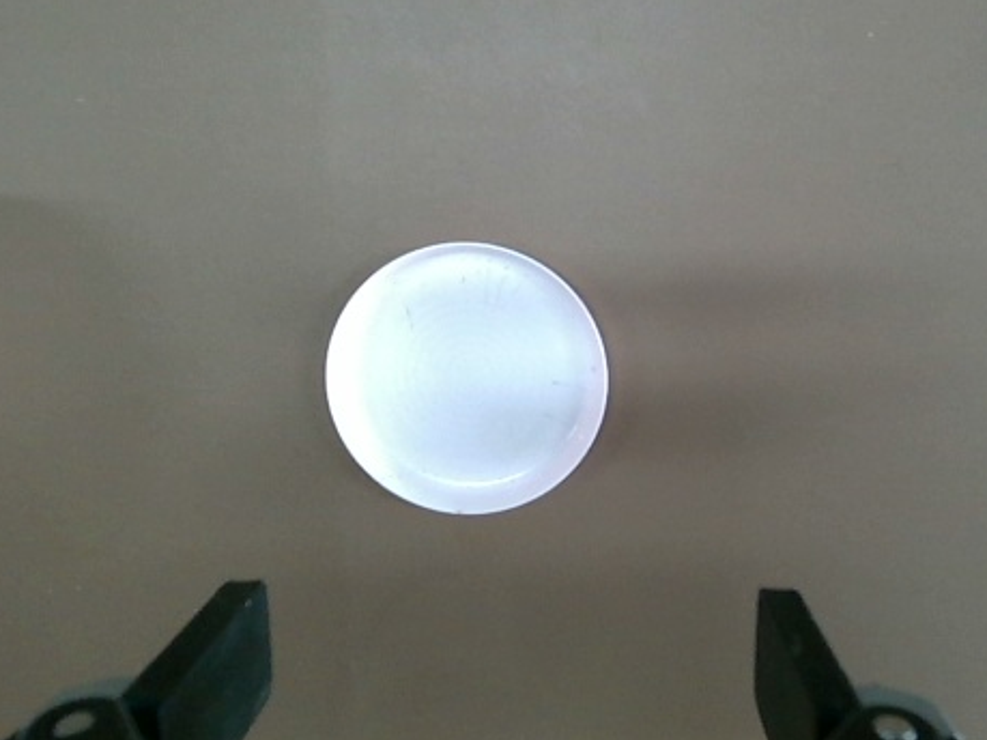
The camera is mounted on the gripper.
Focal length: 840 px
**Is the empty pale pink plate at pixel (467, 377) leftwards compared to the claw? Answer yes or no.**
yes

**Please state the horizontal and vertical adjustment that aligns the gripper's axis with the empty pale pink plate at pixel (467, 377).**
left by 5.8 cm and down by 3.5 cm

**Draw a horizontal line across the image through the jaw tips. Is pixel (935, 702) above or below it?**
below

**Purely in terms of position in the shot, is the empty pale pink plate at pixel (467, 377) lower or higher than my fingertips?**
higher

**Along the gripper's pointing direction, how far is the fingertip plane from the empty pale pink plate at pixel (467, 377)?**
39.7 cm

